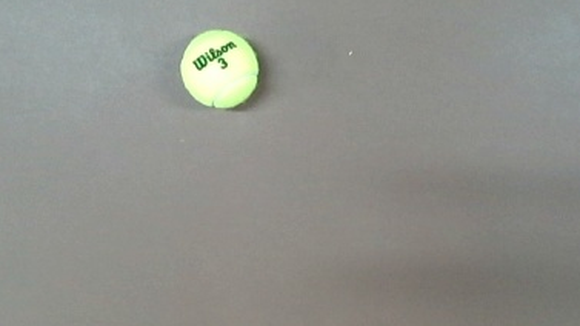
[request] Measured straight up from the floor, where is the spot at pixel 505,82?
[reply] About 0 mm
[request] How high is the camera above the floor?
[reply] About 595 mm
